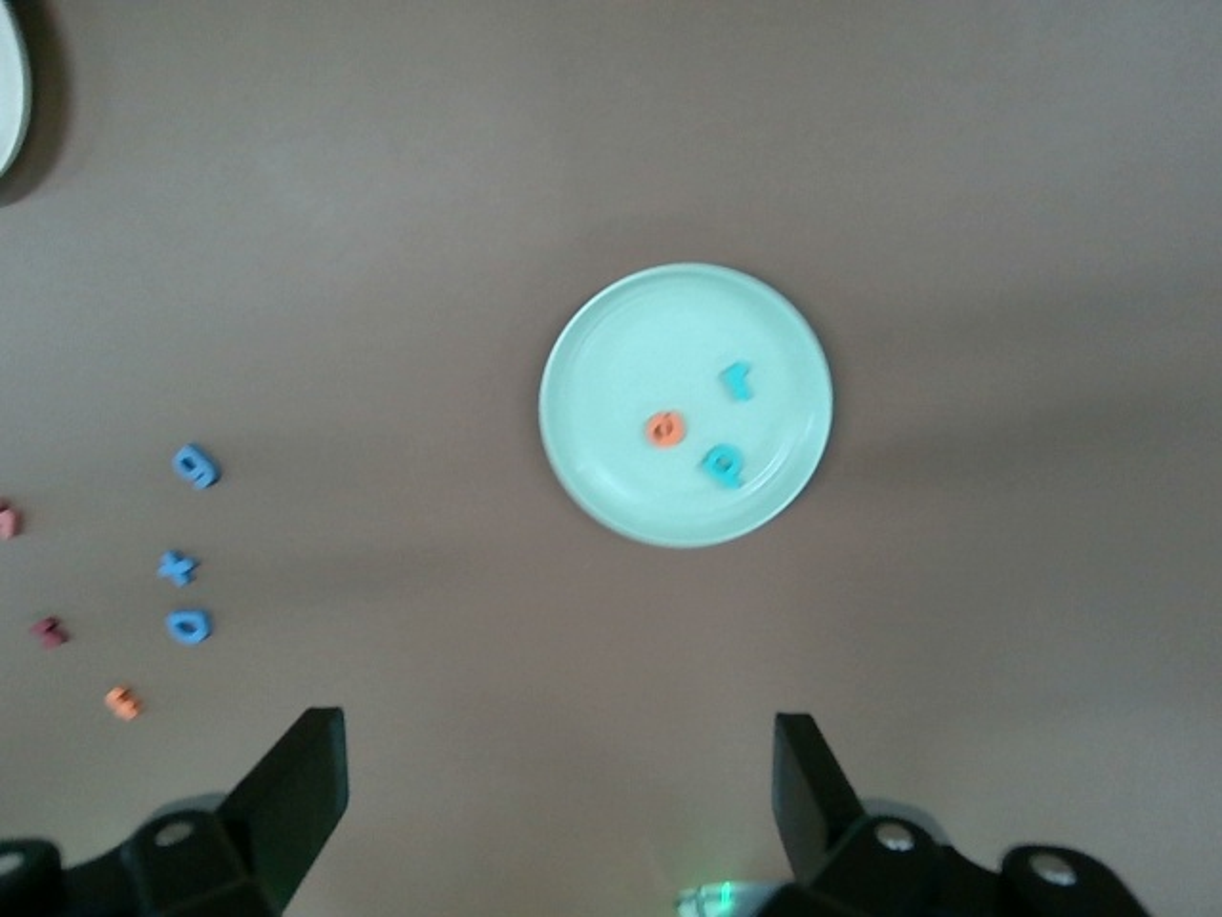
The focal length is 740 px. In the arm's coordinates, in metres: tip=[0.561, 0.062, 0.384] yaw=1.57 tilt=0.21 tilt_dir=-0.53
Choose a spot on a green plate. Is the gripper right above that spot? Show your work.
Green plate: at (611, 384)
Where the gripper would land: (651, 388)
Offset right in the picture ≈ -0.028 m
Offset up in the picture ≈ 0.002 m
Picture right, in the arm's axes = (cos(yaw), sin(yaw)) = (cos(1.57), sin(1.57)) = (0.001, 1.000)
Picture up, in the arm's axes = (-sin(yaw), cos(yaw)) = (-1.000, 0.001)
Move = offset right × picture right + offset up × picture up = -0.028 × (0.001, 1.000) + 0.002 × (-1.000, 0.001) = (-0.002, -0.028) m
Goal = tip + move = (0.561, 0.062) + (-0.002, -0.028) = (0.559, 0.034) m
Length of the move = √((-0.002)² + (-0.028)²) = 0.028 m
Lined up (within 0.02 m)? 0.028 ≥ 0.02, so no
